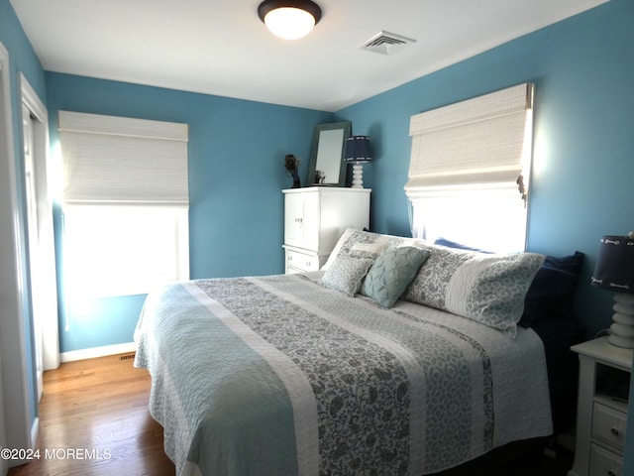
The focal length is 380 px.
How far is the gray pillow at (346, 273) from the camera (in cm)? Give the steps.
Edges: (323, 269), (361, 285)
Physical size: about 27.1 cm
Size in the image = sqrt((361 - 323)^2 + (285 - 269)^2) = 41 px
Depth = focal length * physical size / size in the image = 380 * 27.1 / 41 = 251.2 cm
